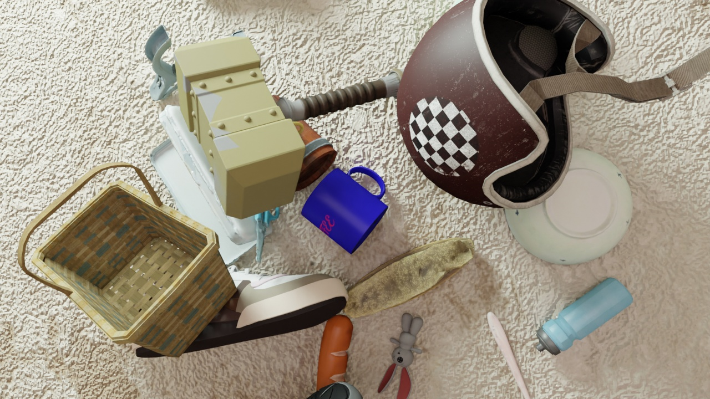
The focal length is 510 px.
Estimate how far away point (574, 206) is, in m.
0.59
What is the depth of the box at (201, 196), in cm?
68.2
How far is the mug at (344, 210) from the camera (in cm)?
67.2
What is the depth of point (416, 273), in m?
0.65
